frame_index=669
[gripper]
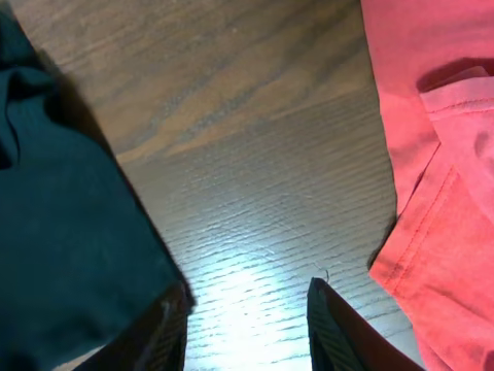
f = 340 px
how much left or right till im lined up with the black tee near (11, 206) Roughly 18.3 cm to the left for the black tee near (11, 206).
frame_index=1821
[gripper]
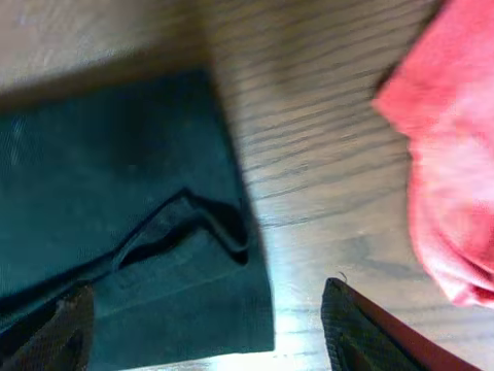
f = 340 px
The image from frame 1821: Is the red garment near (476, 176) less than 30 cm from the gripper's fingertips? yes
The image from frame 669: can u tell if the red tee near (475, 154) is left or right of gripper That's right.
